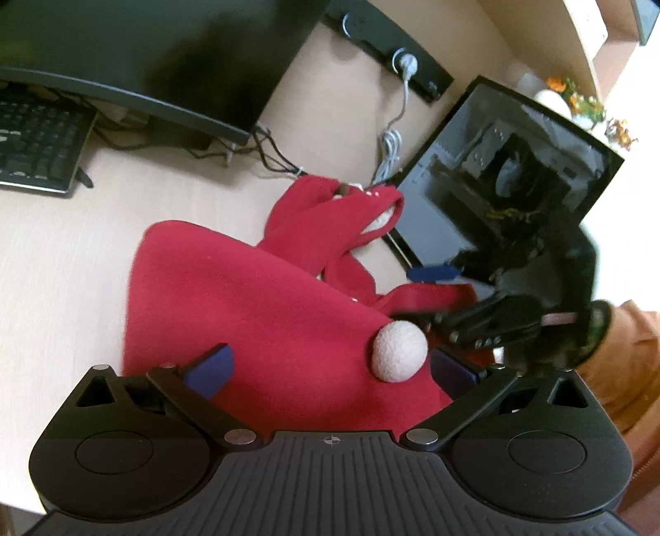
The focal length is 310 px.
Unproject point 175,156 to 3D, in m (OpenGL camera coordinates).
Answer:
(-0.219, 0.154, -0.374)

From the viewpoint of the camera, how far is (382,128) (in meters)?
0.58

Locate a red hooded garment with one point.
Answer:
[256, 313]

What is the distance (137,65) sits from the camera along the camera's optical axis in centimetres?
21.2

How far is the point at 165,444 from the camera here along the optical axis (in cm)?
5.1

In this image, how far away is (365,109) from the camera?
0.54 metres

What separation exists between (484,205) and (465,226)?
5.2 cm

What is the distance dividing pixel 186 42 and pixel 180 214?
7.35 inches

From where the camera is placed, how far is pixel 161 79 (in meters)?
0.23

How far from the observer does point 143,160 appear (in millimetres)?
323

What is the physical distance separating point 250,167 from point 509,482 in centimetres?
51.4

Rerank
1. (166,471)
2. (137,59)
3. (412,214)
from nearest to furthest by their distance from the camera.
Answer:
(166,471) < (137,59) < (412,214)

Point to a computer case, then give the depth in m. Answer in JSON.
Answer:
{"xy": [495, 185], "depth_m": 0.480}

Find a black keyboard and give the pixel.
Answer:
[32, 152]

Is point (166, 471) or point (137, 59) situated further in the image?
point (137, 59)

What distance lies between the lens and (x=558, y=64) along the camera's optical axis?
0.40 metres

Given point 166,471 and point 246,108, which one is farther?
point 246,108

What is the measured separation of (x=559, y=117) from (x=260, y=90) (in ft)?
1.52

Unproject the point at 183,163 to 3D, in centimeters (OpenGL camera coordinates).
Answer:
(-20.3, 14.2, -37.4)

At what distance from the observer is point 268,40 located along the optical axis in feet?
0.85

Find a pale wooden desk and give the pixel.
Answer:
(62, 256)

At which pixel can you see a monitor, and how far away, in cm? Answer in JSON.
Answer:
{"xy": [144, 62], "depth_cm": 21.4}
